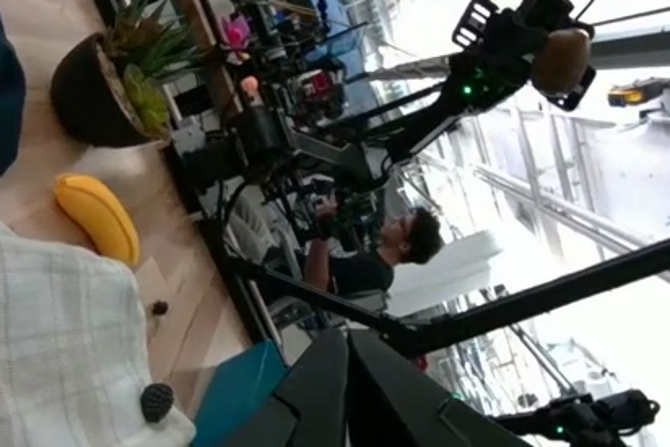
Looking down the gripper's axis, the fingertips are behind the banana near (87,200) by 12.0 inches.
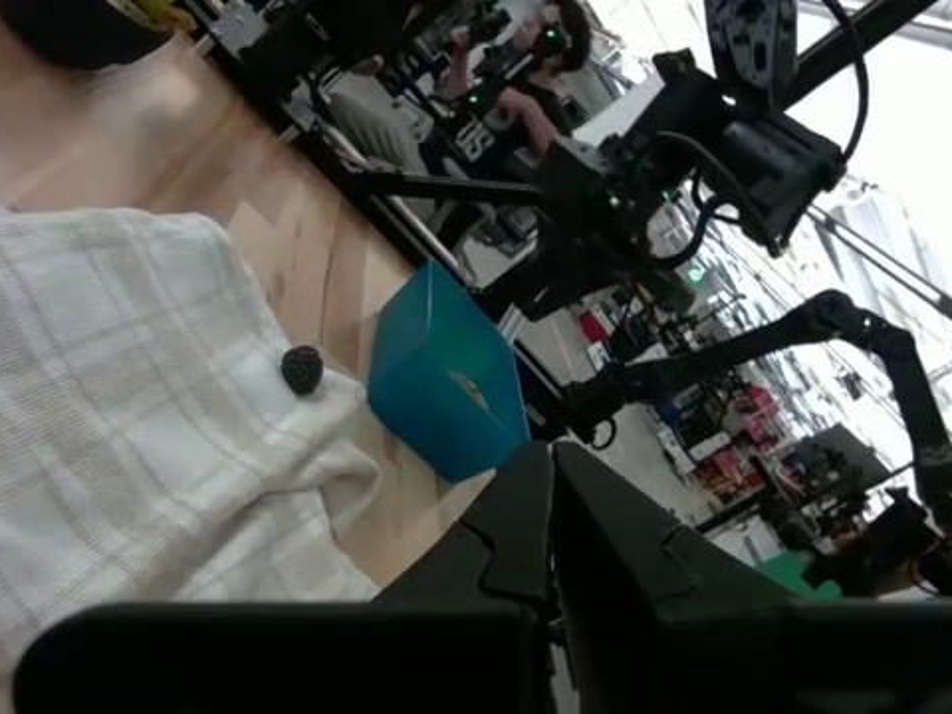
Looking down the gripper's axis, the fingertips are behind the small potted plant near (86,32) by 13.2 inches.
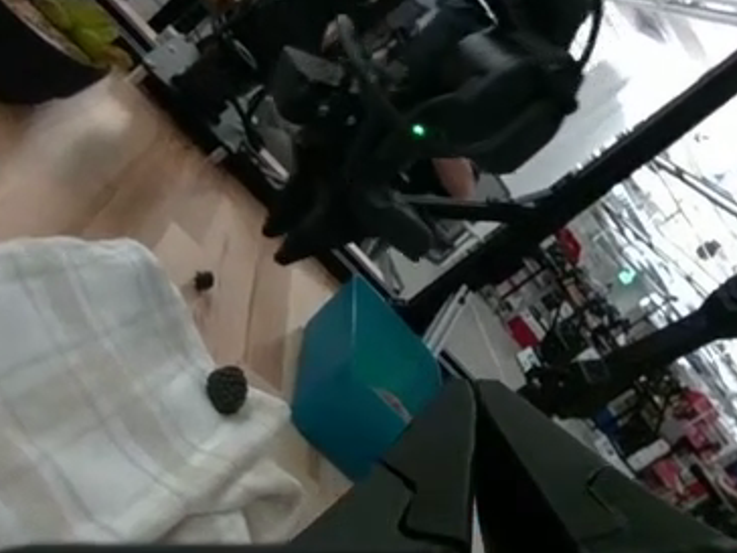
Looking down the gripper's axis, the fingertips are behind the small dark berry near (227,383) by 9.2 inches.
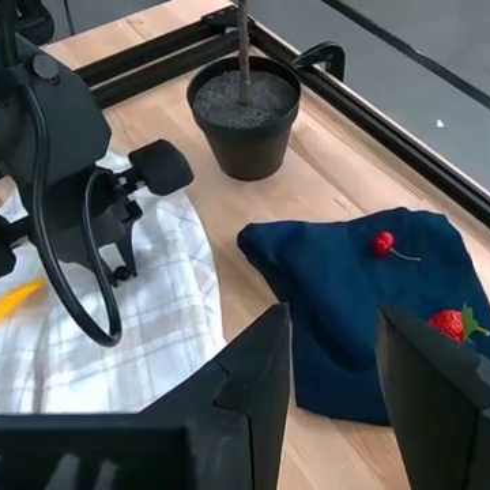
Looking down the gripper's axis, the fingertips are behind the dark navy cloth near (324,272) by 11.3 inches.
